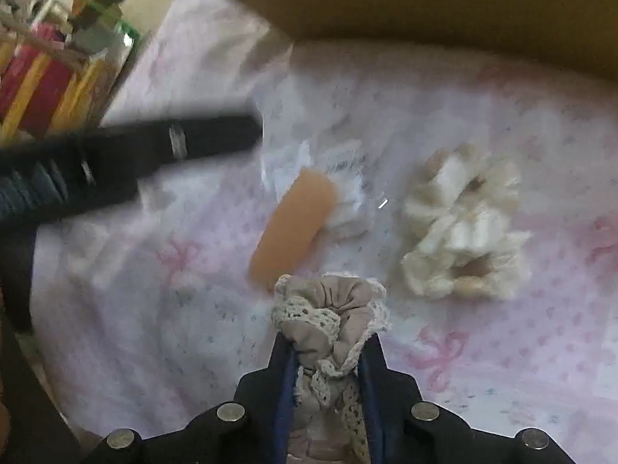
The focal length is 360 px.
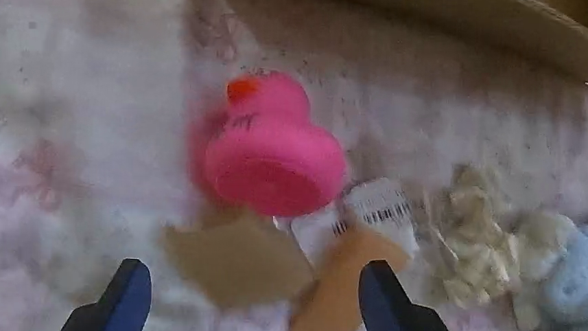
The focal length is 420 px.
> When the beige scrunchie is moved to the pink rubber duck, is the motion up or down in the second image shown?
Up
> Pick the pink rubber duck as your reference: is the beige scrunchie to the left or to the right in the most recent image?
Right
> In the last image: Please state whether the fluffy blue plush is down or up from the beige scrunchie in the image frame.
Down
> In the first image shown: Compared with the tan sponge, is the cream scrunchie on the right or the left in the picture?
Right
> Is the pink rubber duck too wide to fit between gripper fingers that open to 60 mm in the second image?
No
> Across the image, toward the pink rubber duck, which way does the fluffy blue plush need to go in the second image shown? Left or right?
Left
